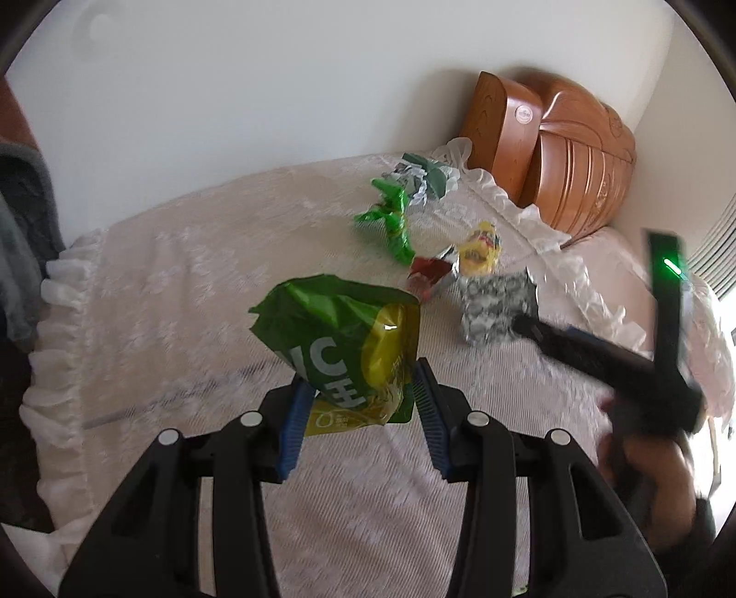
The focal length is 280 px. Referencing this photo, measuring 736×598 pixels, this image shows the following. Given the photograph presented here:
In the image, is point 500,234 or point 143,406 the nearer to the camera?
point 143,406

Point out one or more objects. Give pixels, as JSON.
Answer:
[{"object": "lace tablecloth", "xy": [184, 295]}]

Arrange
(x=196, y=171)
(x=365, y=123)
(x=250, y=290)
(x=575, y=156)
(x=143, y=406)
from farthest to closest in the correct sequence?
(x=575, y=156)
(x=365, y=123)
(x=196, y=171)
(x=250, y=290)
(x=143, y=406)

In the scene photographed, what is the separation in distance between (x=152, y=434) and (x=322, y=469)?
14.0 centimetres

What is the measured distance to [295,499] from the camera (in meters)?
0.160

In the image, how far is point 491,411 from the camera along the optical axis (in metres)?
0.216

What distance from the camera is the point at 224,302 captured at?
0.241m

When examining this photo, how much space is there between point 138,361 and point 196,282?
0.100 m

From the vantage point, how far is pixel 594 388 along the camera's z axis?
236 mm

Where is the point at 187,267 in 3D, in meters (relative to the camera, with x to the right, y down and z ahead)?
(-0.185, -0.034, 0.259)

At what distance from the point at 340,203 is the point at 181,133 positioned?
0.802ft

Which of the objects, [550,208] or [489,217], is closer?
[489,217]

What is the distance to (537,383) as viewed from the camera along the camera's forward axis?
0.235 m

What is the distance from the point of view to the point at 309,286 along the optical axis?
0.089 metres

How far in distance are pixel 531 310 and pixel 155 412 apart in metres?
0.343

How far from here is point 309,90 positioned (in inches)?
12.22

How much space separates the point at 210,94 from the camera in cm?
25.1

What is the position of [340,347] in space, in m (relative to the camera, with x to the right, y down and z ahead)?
(-0.007, 0.014, 0.086)
